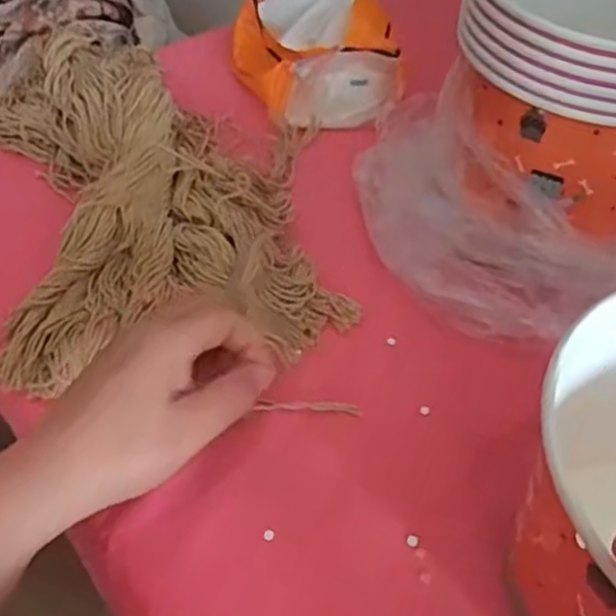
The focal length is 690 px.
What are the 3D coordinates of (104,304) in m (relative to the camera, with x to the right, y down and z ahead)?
(-0.123, -0.002, 0.418)

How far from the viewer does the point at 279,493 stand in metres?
0.358

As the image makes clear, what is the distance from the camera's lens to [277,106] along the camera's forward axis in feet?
1.851

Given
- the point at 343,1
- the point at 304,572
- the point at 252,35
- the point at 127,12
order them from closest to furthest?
the point at 304,572
the point at 343,1
the point at 252,35
the point at 127,12

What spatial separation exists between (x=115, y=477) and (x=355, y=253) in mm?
237

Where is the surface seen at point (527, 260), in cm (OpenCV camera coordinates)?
(13.3, -2.9, 42.0)

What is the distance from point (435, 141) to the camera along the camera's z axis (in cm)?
50.3

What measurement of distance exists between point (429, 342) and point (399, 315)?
1.02 inches

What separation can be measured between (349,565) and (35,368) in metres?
0.203

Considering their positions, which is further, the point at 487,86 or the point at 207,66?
the point at 207,66

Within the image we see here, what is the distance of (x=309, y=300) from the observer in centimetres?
42.9

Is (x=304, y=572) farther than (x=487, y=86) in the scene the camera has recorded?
No

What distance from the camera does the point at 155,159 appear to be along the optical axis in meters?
0.464

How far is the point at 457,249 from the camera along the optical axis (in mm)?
438

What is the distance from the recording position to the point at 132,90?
1.667 ft

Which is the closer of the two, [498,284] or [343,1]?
[498,284]

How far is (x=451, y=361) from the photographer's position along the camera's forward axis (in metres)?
0.411

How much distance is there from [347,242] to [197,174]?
4.40 inches

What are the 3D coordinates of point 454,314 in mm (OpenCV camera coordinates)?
(90, 4, 426)

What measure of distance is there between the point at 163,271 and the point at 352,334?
120 mm

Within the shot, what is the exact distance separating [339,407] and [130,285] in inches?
5.73

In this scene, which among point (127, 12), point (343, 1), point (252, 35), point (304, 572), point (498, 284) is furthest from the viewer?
point (127, 12)

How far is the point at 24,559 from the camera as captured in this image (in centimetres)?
28.0
